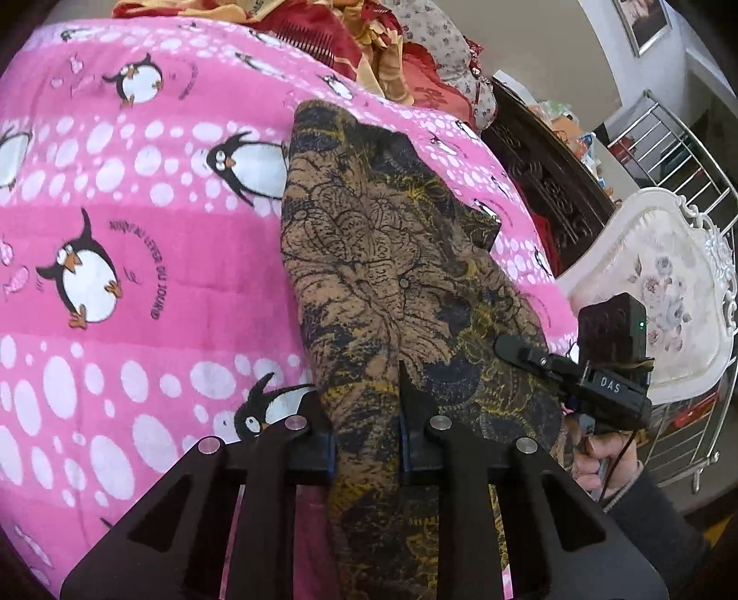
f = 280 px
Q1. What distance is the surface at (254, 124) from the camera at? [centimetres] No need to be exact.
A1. ~15 cm.

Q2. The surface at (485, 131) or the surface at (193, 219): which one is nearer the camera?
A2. The surface at (193, 219).

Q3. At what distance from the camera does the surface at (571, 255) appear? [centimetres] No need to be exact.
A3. ~83 cm.

